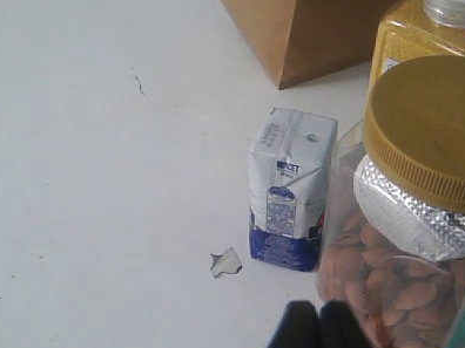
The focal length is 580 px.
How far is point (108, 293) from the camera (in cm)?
36.1
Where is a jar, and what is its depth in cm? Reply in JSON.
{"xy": [453, 204], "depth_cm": 24.4}
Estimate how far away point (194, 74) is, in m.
0.526
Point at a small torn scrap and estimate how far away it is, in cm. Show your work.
Pixel: (221, 264)
Opposite edges: (210, 269), (239, 258)
Apparent span = sqrt((239 - 210)^2 + (269 - 258)^2) = 31 px
Physical span: about 2.0 cm
Distance from the camera = focal length * physical span / apparent span = 580 * 2.0 / 31 = 37.4 cm
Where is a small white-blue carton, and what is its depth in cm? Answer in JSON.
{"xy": [290, 185], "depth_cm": 32.7}
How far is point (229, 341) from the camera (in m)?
0.344
